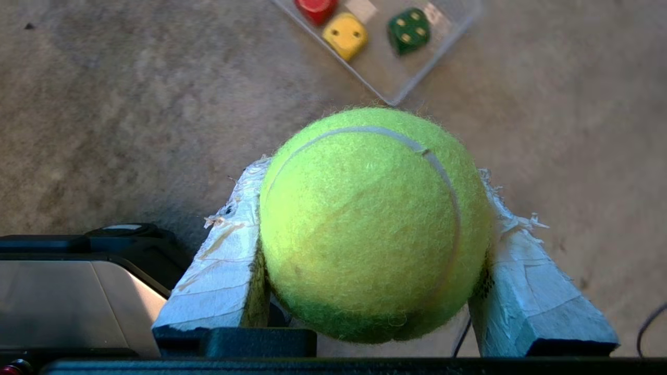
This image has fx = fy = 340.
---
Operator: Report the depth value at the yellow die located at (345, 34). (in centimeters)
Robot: Maybe 46.8 cm.
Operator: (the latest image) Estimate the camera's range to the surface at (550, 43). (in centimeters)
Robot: Its depth is about 51.5 cm.
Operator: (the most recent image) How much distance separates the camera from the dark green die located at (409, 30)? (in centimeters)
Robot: 46.4 cm.
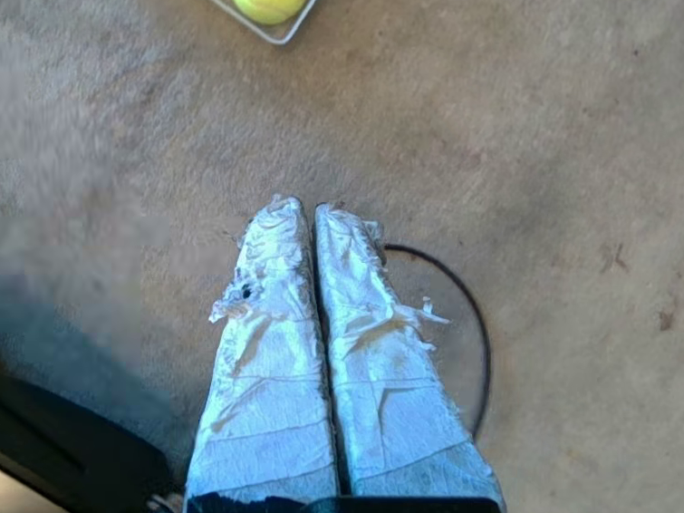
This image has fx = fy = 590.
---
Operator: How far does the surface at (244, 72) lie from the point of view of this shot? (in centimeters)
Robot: It's 52.2 cm away.
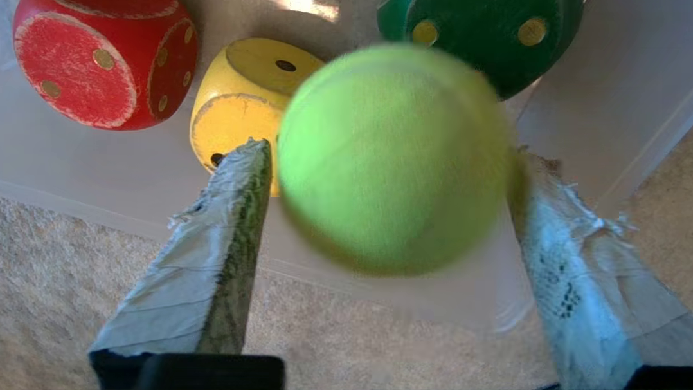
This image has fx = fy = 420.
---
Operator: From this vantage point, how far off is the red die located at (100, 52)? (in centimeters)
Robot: It's about 14.9 cm away.
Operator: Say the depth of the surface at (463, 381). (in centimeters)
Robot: Close to 33.1 cm.
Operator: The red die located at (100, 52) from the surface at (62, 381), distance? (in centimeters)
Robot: Close to 44.3 cm.
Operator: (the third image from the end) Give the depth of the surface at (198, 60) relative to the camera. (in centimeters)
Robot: Close to 53.0 cm.
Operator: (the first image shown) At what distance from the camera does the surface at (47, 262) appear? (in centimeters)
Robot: The surface at (47, 262) sits about 32.0 cm away.
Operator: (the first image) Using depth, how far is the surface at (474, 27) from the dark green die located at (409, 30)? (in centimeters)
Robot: They're about 12.6 cm apart.
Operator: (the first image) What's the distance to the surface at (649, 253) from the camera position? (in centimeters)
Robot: It's roughly 57.2 cm from the lens.
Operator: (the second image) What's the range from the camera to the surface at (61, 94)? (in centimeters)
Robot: 50.1 cm or so.
